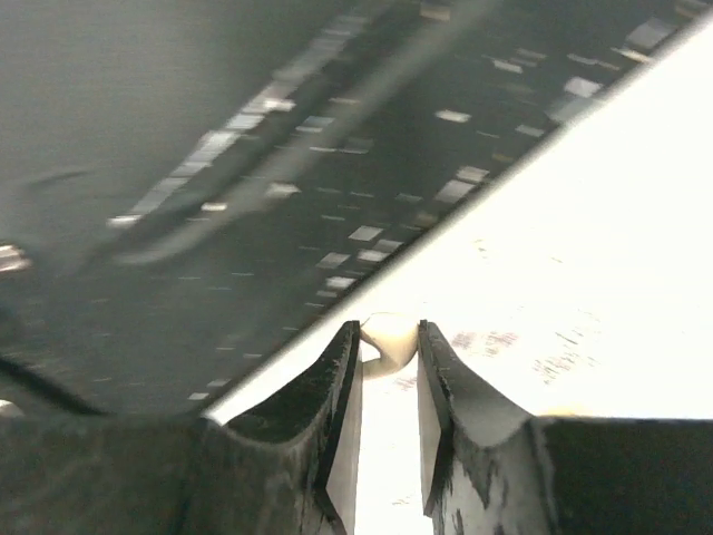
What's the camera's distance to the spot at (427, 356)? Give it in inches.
4.4 in.
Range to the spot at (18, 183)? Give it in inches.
5.3 in.
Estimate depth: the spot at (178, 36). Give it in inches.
4.9 in.
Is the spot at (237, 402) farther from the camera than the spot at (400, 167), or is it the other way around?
The spot at (237, 402).
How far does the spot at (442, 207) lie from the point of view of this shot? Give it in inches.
6.2 in.
